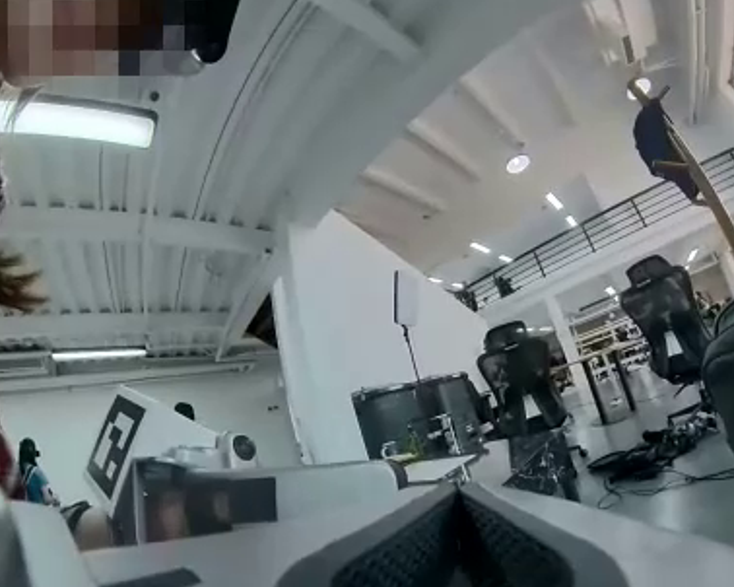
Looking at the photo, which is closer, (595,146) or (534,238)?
(595,146)

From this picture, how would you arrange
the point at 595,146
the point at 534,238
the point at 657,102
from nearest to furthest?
the point at 657,102
the point at 595,146
the point at 534,238

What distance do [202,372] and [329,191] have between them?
448.8 centimetres

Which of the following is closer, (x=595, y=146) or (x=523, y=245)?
(x=595, y=146)

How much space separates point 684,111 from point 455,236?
20.046 ft

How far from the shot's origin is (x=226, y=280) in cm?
382.0

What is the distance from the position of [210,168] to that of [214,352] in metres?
4.40

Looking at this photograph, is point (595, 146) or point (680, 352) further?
point (595, 146)

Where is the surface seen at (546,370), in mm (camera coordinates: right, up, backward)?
(1215, -509, -1699)

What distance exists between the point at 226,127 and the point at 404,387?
228.9 centimetres

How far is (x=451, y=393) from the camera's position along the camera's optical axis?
2947 mm

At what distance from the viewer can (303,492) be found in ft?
0.36

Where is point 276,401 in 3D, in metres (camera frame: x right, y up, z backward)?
(-1.865, -2.058, -5.722)

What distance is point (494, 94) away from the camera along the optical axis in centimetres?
460.1

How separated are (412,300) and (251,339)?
12.268 feet

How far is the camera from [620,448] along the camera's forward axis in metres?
1.42

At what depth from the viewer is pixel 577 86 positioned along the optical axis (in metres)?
4.18

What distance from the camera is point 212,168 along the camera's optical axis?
6.554ft

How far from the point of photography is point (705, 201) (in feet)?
1.32

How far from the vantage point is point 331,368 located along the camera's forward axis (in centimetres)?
215.4

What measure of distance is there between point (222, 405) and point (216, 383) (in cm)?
40.3

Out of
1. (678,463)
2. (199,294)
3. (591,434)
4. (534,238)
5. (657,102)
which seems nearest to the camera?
(657,102)

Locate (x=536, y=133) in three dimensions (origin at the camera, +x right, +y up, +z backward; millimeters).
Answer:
(3393, 3658, -5396)
